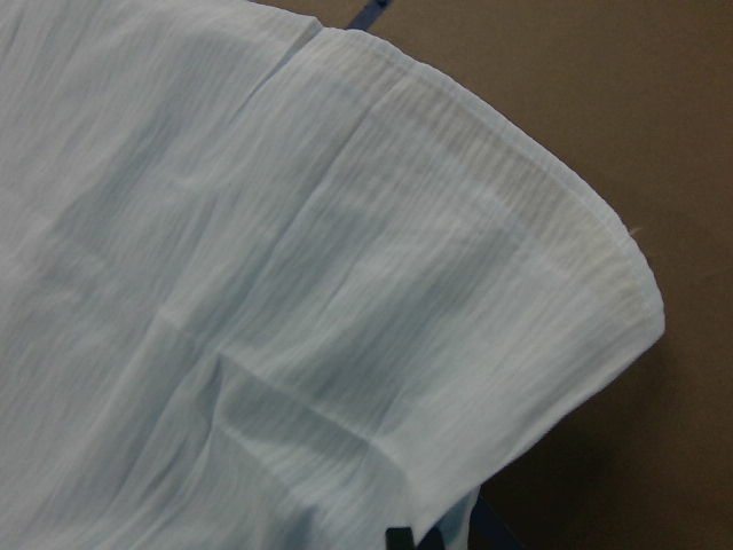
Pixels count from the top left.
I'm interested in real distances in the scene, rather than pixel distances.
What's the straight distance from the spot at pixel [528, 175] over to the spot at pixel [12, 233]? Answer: Around 0.268 m.
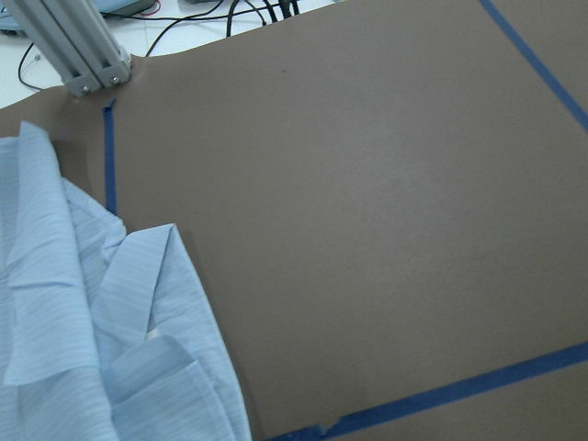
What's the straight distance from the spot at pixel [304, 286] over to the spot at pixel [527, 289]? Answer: Around 0.151 m.
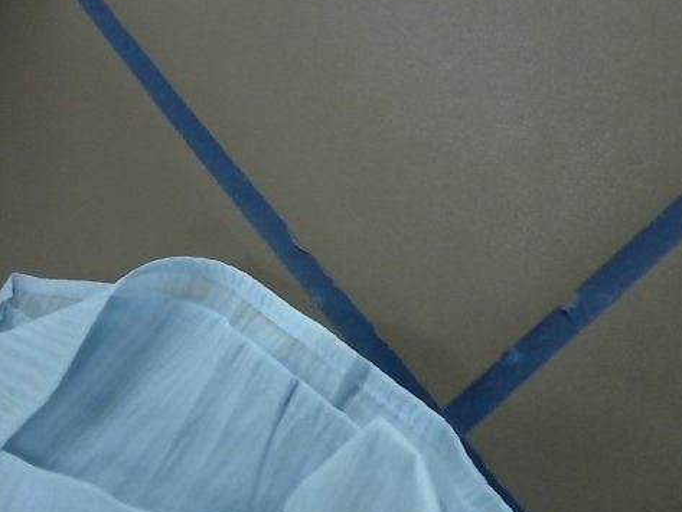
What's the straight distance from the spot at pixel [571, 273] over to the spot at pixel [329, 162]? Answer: Around 0.098 m.
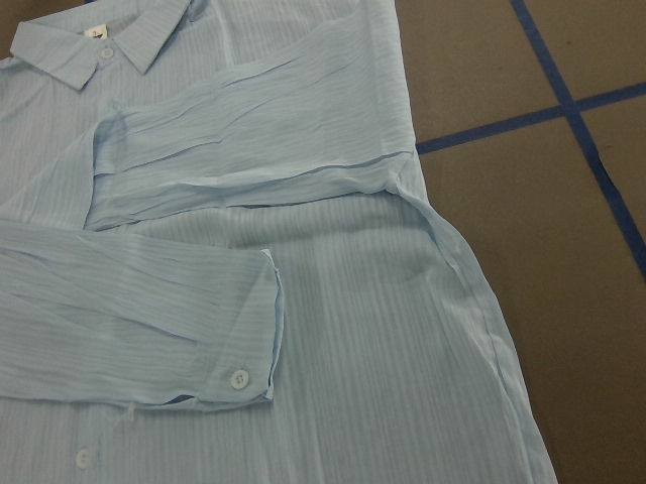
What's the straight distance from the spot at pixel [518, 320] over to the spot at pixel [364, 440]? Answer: Around 0.120 m.
